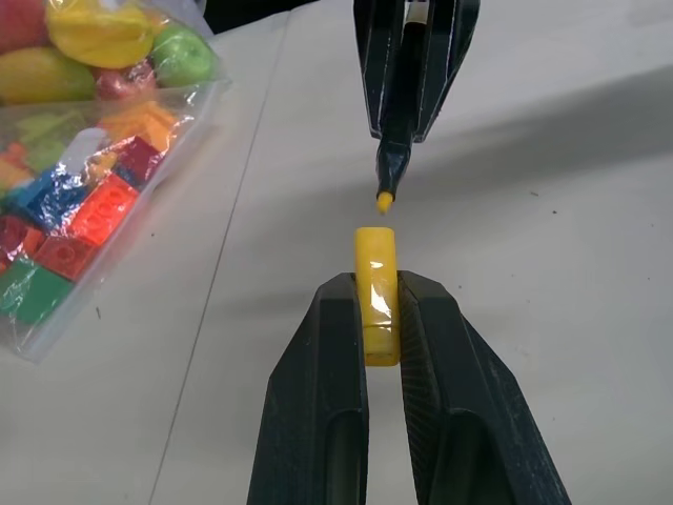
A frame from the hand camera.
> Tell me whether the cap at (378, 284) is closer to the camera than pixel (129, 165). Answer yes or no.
yes
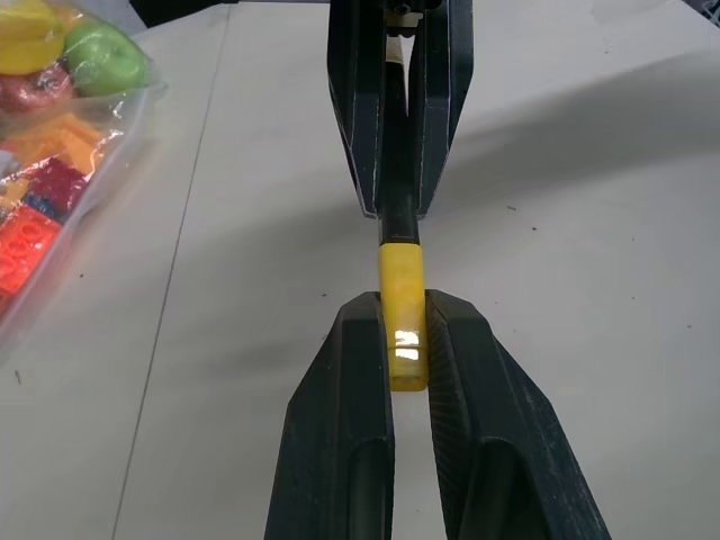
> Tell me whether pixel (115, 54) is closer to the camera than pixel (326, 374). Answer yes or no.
no
